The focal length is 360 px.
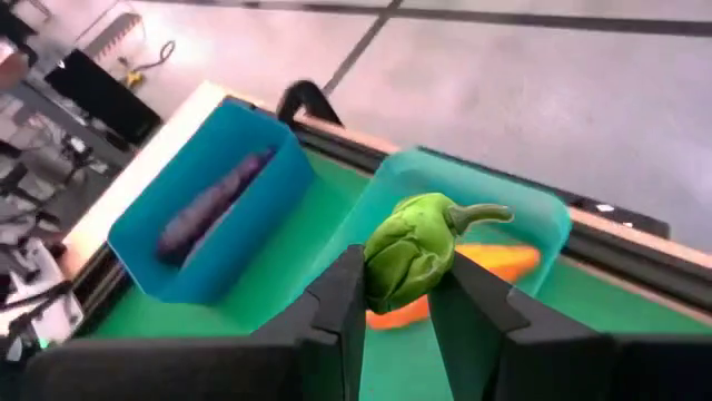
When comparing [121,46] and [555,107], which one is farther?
[121,46]

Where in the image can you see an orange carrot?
[495, 267]

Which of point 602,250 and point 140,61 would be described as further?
point 140,61

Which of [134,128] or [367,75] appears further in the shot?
[134,128]

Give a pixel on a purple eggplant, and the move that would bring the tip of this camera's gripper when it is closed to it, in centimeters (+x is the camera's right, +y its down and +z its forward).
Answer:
[213,203], offset (-15.5, -1.6, 25.8)

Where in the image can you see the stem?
[484, 215]

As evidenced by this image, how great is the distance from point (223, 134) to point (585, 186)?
1.068m

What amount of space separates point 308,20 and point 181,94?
37.53 inches

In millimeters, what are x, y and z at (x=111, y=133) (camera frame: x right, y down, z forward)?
(-1396, -387, 2056)

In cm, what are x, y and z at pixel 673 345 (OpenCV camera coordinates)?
(2.9, 1.3, 3.3)

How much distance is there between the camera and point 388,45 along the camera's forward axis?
178.1 centimetres

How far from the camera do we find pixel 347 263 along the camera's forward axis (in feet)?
0.297

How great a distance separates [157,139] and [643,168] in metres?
1.233

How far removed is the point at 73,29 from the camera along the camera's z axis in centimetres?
323.3

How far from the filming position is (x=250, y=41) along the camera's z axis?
2351mm

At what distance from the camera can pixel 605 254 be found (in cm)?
23.3

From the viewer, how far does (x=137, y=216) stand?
1.214 feet

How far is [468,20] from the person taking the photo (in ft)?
5.386

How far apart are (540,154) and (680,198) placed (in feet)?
1.230

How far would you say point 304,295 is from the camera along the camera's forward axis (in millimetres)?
73
